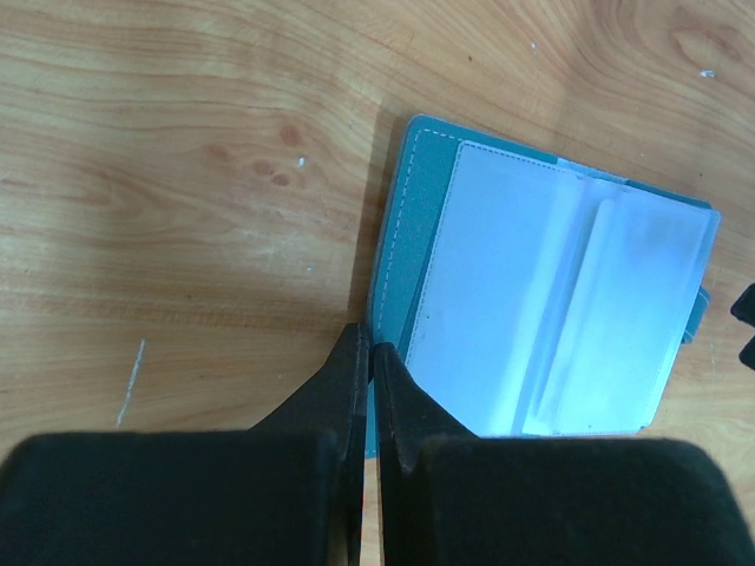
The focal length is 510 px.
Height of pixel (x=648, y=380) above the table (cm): 1.7
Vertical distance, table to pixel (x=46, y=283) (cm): 0.0
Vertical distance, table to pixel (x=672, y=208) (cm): 1.5
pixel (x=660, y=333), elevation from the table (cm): 1.7
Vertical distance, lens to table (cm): 12.9
